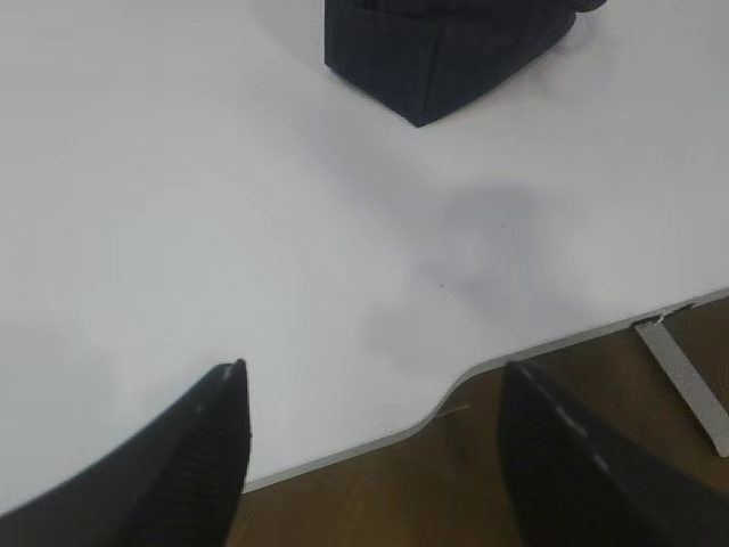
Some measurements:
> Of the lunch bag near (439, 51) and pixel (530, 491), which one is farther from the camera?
The lunch bag near (439, 51).
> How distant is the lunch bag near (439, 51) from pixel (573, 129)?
141 millimeters.
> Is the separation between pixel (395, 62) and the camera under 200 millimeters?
No.
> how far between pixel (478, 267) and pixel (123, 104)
344 millimeters.
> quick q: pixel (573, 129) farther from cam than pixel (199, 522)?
Yes.
